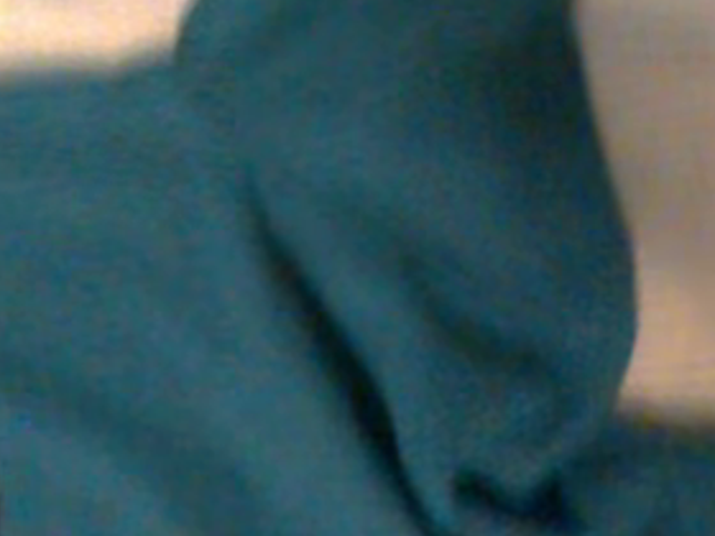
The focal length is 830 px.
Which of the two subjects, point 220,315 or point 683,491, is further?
point 220,315

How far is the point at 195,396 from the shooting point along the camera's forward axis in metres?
0.290

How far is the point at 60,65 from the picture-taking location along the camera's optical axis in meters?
0.322

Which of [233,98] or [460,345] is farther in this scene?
[233,98]

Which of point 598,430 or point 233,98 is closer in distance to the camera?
point 598,430

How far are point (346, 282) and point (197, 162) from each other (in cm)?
7.2

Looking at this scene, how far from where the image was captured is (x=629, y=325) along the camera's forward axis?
275 mm

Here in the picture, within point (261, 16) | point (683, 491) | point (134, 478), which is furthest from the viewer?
point (261, 16)

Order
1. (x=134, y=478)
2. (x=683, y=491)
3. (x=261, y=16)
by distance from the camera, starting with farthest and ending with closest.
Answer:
1. (x=261, y=16)
2. (x=134, y=478)
3. (x=683, y=491)

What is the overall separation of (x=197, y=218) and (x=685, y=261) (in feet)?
0.562

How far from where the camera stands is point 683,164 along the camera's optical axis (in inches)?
11.10

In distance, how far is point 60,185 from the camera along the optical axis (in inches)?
12.29

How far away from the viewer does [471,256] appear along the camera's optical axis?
0.286m

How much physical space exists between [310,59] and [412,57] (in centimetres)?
3.9

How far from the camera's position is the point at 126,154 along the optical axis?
1.020 feet

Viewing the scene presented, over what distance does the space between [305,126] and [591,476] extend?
155 mm

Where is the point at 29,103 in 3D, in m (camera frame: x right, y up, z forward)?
(-0.127, 0.064, 0.321)

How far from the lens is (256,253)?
297 mm

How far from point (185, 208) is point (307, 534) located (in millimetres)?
121

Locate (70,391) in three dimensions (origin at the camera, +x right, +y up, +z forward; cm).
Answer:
(-10.0, -4.2, 29.7)

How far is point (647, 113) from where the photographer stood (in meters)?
0.287

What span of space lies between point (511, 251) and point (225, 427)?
11.4cm

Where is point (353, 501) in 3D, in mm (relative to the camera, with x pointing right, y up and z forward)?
(-1, -75, 277)
